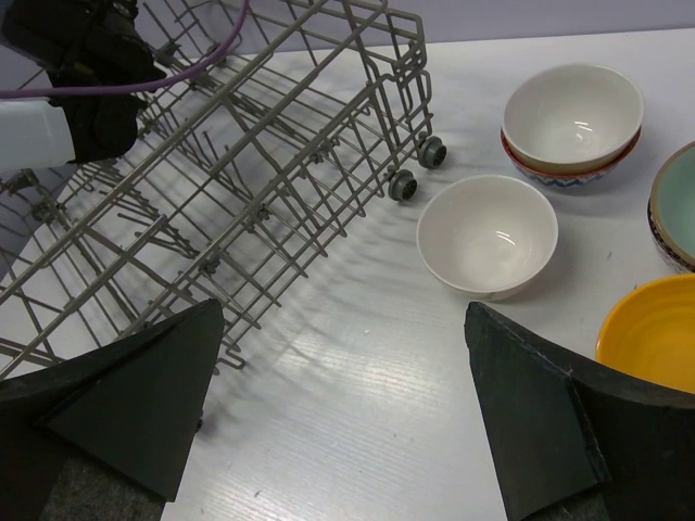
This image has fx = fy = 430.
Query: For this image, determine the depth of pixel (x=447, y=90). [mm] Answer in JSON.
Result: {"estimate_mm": 536}
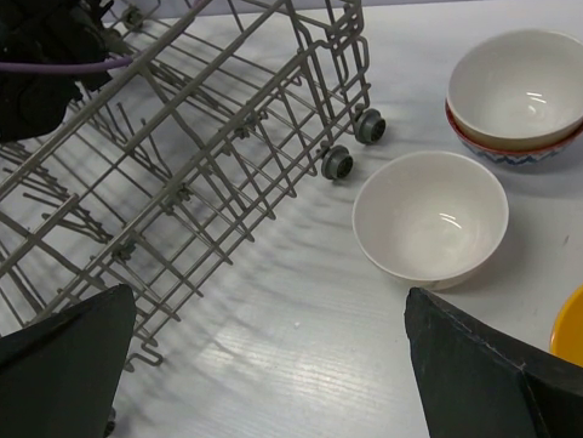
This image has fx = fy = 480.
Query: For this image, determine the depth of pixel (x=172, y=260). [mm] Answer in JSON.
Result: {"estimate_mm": 480}
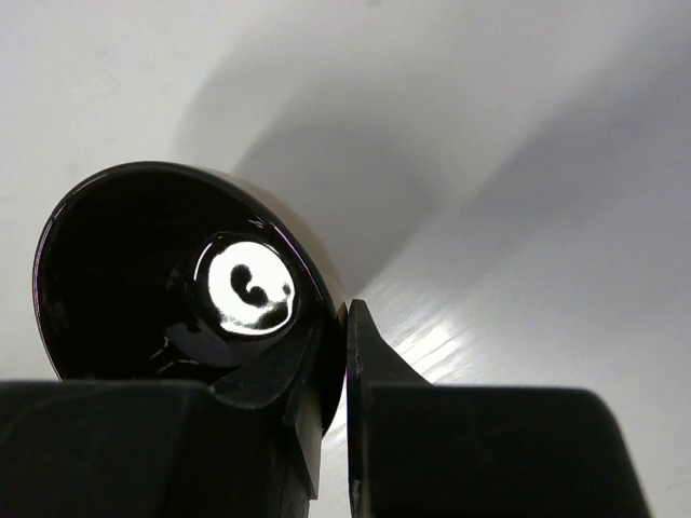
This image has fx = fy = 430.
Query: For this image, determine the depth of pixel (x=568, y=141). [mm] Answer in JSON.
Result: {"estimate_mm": 160}
